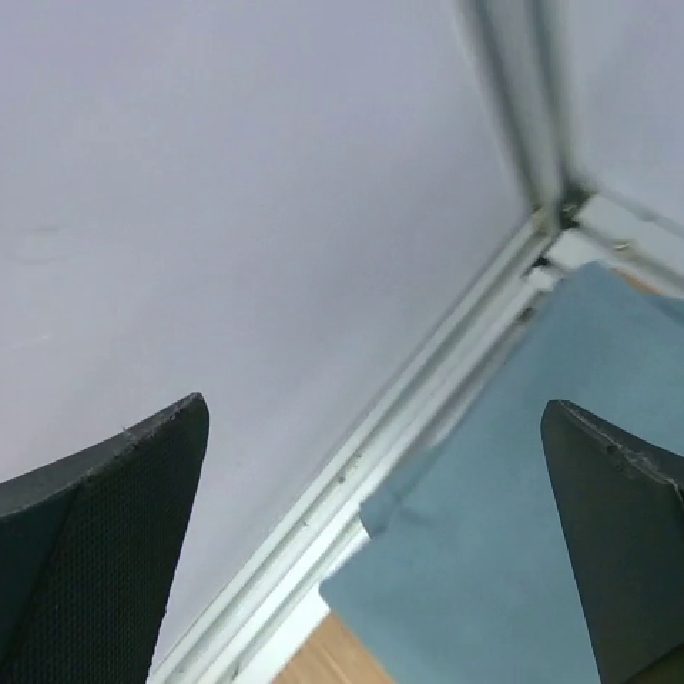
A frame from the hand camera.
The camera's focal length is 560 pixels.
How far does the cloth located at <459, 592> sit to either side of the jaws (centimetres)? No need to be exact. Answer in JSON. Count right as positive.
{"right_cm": 3}
